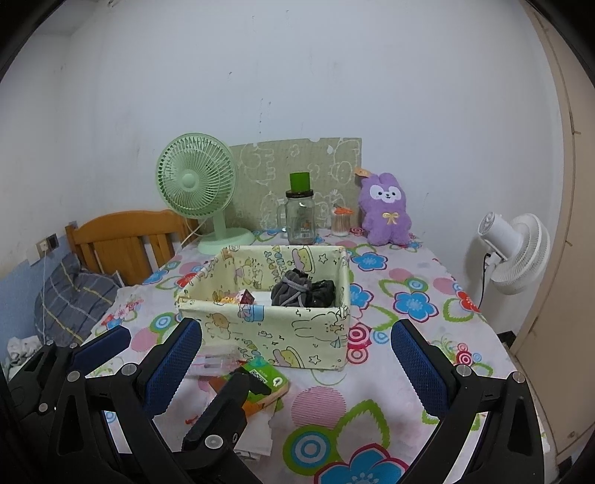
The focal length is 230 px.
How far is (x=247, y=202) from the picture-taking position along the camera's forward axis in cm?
71.9

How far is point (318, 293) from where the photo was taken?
1.009 ft

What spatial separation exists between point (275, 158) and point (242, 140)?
121 mm

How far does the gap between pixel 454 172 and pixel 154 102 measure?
42.42 inches

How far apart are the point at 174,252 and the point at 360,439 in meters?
0.871

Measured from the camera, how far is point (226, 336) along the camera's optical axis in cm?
24.5

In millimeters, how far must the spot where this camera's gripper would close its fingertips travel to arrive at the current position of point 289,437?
150

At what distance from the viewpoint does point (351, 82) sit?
20.62 inches

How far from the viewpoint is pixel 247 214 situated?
73.6 cm

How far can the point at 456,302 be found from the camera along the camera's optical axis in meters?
0.329

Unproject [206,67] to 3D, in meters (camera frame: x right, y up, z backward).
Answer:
(-0.294, 0.616, -0.521)

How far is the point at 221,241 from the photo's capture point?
2.040 ft

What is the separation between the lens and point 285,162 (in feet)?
2.149

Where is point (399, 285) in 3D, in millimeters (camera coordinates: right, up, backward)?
(196, -56, -399)

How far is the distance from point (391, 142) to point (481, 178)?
14.89 inches

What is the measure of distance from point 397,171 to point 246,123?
0.488 m

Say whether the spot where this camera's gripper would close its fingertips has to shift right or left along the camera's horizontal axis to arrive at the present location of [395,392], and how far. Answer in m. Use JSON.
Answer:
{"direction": "right", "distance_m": 0.111}

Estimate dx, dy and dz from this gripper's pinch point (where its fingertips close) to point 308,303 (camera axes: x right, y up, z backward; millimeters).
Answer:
(16, -27, -166)

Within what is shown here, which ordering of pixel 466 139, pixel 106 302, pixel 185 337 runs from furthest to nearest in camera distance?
1. pixel 106 302
2. pixel 466 139
3. pixel 185 337

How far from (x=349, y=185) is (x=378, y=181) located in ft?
0.318

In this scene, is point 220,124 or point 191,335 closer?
point 191,335

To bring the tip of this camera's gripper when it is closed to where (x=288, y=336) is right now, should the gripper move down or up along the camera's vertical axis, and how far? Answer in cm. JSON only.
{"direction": "down", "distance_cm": 4.8}

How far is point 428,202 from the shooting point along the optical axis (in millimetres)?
650

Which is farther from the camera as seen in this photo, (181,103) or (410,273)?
(181,103)

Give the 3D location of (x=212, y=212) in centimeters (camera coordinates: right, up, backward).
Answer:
(-20.8, 10.5, -53.7)

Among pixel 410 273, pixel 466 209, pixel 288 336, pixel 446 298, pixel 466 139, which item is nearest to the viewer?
pixel 288 336

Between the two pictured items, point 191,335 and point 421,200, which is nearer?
point 191,335
